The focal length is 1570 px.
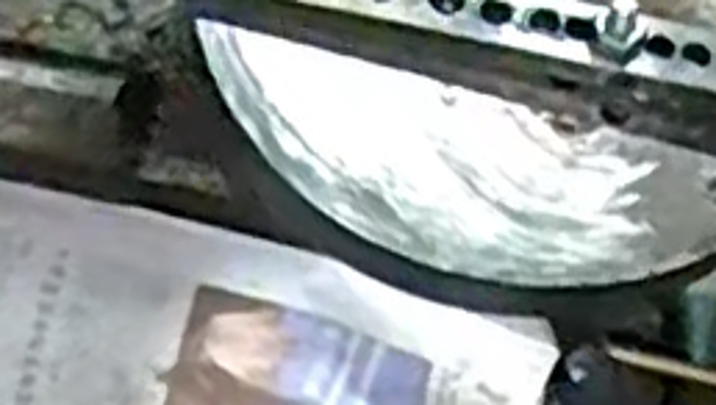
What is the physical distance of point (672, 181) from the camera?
1.447 ft

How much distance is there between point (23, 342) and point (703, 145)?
229mm

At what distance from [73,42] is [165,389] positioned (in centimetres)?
11.7

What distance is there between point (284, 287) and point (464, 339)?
64 mm

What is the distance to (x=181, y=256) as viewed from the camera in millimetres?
529

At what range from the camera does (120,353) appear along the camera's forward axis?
20.11 inches

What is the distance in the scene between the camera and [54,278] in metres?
0.518

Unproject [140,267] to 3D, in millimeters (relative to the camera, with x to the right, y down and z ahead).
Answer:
(-73, 22, 525)

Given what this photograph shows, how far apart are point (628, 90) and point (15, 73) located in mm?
174

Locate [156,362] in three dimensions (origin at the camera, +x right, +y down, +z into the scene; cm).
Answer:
(-6.6, 5.2, 51.3)

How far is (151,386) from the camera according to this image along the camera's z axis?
51.0cm

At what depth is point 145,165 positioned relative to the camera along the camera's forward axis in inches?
18.17

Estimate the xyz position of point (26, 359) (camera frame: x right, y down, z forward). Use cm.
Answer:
(-11.0, 5.2, 52.0)

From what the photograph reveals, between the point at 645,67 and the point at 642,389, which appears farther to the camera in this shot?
the point at 642,389

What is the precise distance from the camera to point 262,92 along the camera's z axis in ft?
1.438

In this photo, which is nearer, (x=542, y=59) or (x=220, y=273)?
(x=542, y=59)

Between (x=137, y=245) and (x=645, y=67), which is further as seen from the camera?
(x=137, y=245)

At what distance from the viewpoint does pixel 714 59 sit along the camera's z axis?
43.6 cm

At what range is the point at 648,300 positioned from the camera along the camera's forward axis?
555 mm

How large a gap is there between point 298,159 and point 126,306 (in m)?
0.113
